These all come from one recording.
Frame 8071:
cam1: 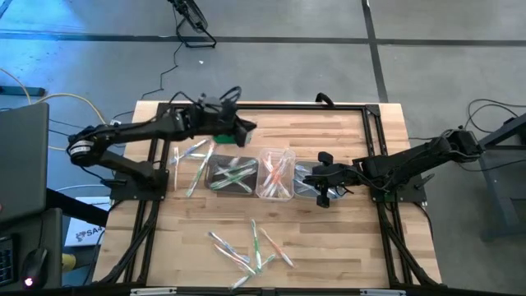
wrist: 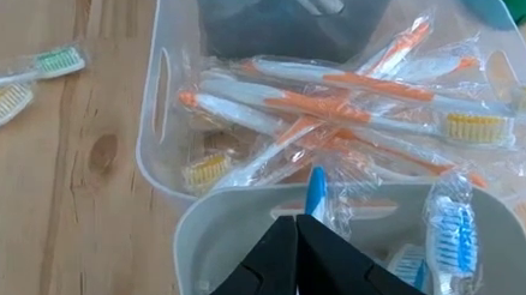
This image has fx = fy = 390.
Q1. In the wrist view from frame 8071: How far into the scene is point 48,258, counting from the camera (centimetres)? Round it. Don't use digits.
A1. Twenty-one centimetres.

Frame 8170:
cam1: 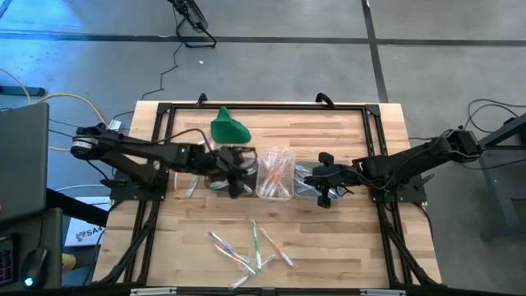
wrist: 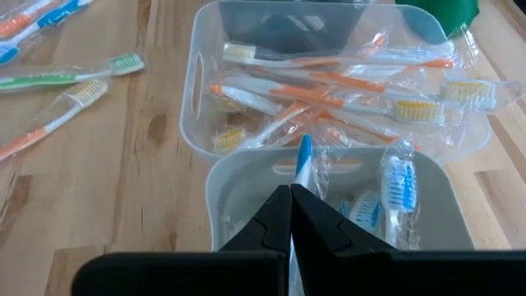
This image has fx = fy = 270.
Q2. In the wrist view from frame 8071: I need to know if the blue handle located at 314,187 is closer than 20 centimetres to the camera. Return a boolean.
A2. True

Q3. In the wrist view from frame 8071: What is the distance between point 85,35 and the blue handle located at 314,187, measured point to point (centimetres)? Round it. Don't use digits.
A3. Twenty-five centimetres.

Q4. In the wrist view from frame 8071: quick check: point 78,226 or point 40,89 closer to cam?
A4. Point 78,226.

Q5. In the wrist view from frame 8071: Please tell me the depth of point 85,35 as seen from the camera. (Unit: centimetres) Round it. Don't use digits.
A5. Thirty-one centimetres.

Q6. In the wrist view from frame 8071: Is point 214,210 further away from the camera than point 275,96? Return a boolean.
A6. False

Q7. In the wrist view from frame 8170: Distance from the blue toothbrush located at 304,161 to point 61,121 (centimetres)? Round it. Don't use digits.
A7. Twenty-three centimetres.

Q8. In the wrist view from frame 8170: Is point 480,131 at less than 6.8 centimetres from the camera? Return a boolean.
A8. False

